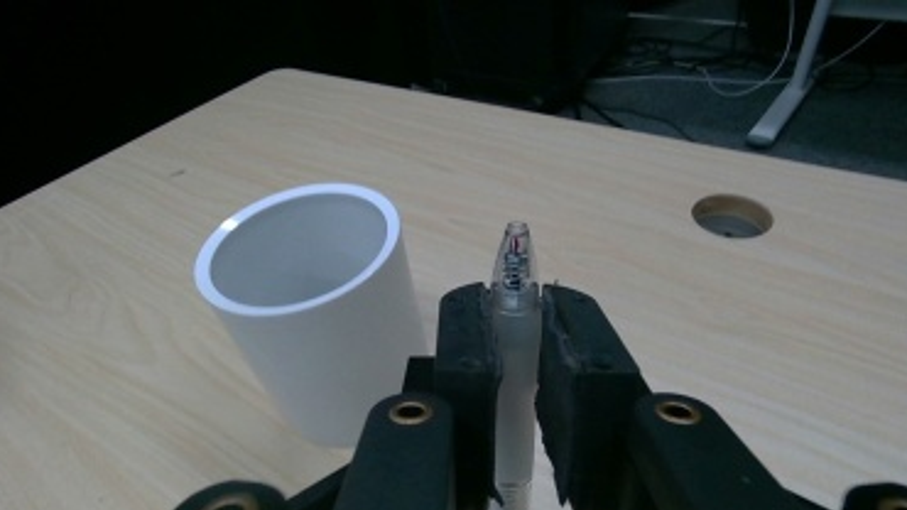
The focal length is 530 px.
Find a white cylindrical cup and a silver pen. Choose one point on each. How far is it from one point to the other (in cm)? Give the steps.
White cylindrical cup: pixel (300, 266), depth ≈ 26.6 cm
Silver pen: pixel (513, 288), depth ≈ 9.2 cm
Gap in the image plane ≈ 9.2 cm
Depth gap = 26.6 − 9.2 = 17.4 cm
Straight-line distance = √(gap in the image plane² + depth gap²) = √(9.2² + 17.4²) = 19.7 cm
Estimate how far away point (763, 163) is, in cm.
38.9
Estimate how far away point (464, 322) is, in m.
0.091
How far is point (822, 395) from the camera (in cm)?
24.9
